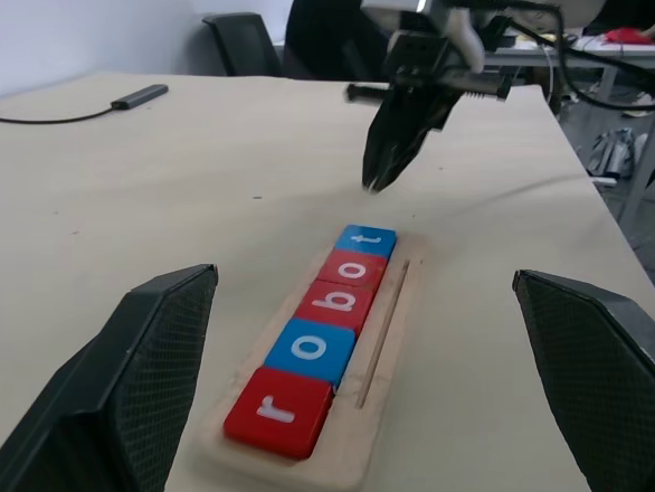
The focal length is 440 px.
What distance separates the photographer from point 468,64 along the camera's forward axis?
0.28m

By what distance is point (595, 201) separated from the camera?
321 millimetres

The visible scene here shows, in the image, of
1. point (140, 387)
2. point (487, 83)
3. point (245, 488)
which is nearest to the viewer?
point (140, 387)

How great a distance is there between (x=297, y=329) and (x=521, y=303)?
0.356ft

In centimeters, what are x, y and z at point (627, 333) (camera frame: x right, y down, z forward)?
(4.5, 1.3, 6.5)

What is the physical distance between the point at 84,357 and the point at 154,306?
12 mm

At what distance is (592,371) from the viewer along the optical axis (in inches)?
2.83

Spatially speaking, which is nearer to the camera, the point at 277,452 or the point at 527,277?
the point at 527,277

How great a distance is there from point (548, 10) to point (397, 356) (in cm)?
23.5

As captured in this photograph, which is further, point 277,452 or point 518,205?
point 518,205

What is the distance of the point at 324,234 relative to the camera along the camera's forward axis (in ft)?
0.94

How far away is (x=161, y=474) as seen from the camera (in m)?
0.07

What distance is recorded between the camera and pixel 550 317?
8.8 cm

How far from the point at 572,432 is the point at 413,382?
10.4cm

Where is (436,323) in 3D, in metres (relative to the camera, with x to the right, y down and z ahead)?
(0.052, 0.037, 0.208)

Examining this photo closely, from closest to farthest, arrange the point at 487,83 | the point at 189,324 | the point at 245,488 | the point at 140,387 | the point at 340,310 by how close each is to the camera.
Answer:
the point at 140,387 → the point at 189,324 → the point at 245,488 → the point at 340,310 → the point at 487,83

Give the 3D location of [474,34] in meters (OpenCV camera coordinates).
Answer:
(0.093, -0.134, 0.279)

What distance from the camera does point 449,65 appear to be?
274mm

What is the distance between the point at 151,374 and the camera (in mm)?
67

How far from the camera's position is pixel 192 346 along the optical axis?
0.09 metres

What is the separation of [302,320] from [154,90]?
60.6cm

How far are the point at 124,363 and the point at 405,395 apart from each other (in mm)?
132

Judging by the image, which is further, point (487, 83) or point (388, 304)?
point (487, 83)
